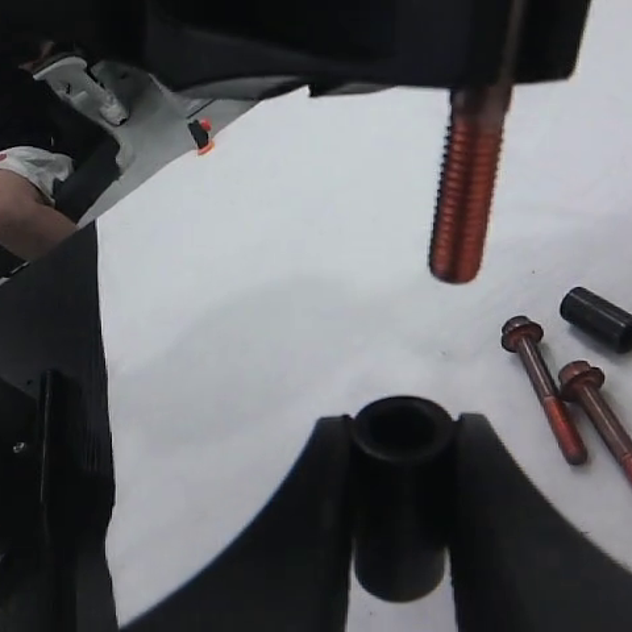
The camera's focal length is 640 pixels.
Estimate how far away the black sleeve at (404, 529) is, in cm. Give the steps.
Actual size: about 3.7 cm
Endpoints: (404, 396), (404, 602)
Apparent size = 602 - 396 = 206 px
Depth = focal length * actual size / apparent size = 640 * 3.7 / 206 = 11.5 cm
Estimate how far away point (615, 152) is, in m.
0.37
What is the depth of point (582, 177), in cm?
36.9
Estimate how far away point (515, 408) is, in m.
0.29
